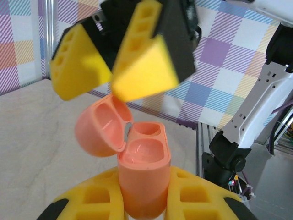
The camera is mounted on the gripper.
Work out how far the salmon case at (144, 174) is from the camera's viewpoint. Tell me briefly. 6.1 centimetres or so.
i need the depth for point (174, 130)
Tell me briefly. Around 69.7 centimetres.
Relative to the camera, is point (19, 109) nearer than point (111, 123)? No
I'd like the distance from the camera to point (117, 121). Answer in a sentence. It's roughly 8.3 centimetres from the lens.
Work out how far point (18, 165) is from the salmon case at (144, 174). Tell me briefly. Just about 46.6 centimetres.
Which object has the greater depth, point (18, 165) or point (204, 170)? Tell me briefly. Point (204, 170), I'd say.
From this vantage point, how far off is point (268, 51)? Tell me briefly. Close to 37.5 centimetres.
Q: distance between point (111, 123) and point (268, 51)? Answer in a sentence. It comes to 42.7 centimetres.
